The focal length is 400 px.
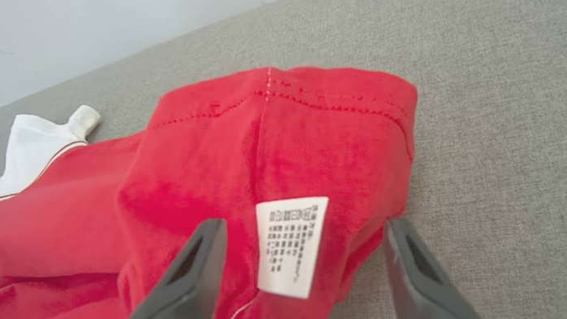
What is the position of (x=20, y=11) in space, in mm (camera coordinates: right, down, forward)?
(-372, -209, 600)

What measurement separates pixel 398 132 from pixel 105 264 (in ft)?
0.506

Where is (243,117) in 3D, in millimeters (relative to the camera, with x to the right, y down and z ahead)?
(-13, -14, 134)

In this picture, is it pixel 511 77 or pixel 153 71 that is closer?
pixel 511 77

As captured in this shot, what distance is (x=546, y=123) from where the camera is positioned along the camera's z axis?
6.58 inches

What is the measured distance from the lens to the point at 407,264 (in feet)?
0.283

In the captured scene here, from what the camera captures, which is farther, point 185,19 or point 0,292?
point 185,19

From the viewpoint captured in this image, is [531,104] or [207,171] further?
[531,104]

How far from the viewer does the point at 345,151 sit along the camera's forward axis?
0.129 meters

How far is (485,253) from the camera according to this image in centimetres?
14.8

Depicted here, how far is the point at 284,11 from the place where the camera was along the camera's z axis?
34.1 centimetres

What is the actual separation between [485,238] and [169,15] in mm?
527

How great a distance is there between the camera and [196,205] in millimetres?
133

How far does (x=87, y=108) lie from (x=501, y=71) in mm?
316

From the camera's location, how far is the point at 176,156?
0.463 ft

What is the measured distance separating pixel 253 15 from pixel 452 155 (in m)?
0.251

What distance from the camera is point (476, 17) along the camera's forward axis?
0.226 meters

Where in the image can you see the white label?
(289, 246)
